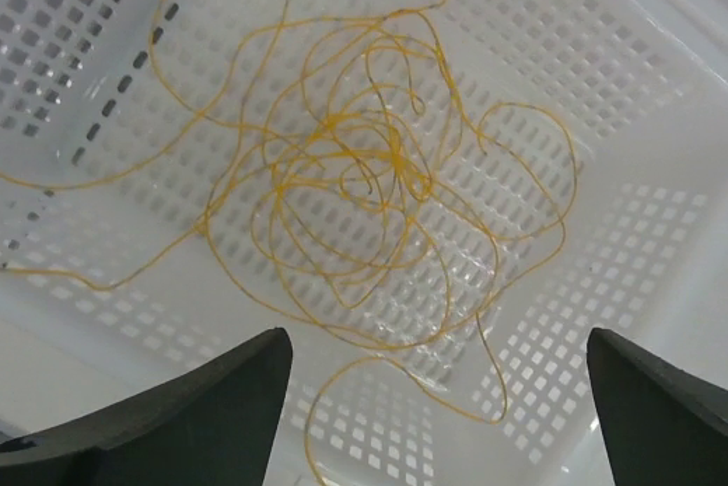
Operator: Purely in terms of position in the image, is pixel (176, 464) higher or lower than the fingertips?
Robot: In the image, pixel (176, 464) appears lower than the fingertips.
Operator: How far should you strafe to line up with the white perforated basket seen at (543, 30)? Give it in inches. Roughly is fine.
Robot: Should be 2 in to the right.
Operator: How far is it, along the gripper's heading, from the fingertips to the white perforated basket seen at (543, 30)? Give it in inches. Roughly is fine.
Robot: Around 8 in to go.
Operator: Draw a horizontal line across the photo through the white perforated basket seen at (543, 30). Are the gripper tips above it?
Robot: No.
